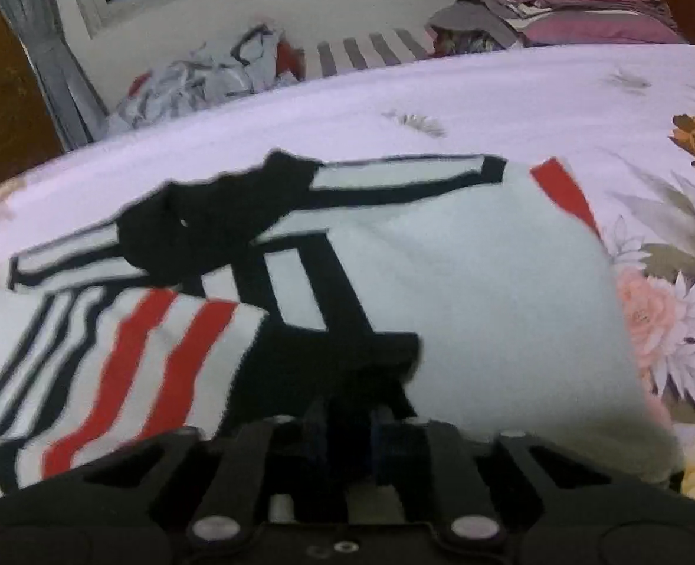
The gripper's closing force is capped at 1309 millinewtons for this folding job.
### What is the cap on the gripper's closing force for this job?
1309 millinewtons

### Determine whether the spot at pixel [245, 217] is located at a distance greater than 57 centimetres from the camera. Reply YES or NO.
NO.

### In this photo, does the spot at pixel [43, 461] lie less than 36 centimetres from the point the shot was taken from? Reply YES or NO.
YES.

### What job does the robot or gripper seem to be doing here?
It seems to be folding a striped long-sleeved garment laid out on a flat surface.

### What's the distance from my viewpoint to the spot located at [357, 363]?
~16.3 centimetres.

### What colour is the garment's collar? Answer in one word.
Black

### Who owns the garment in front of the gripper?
I can't tell from the photo who owns the garment.

